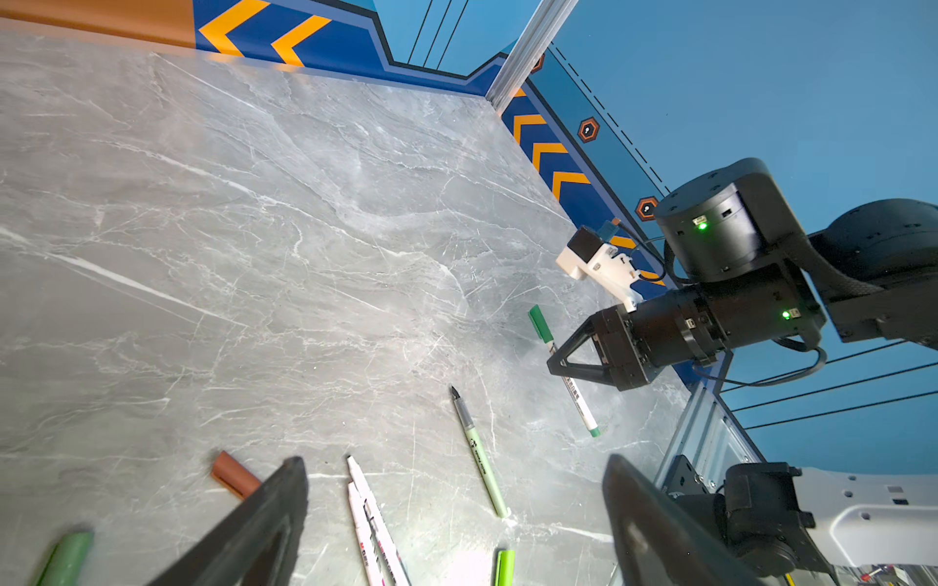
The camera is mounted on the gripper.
If this photo were mirrored horizontally, on which side of the gripper would the white pen near column 392, row 558 appear, right or left?
=> Right.
If the green pen cap near column 535, row 314 is handed over to where the white pen near column 392, row 558 sits, which way does it travel in the image, right or left?
=> Left.
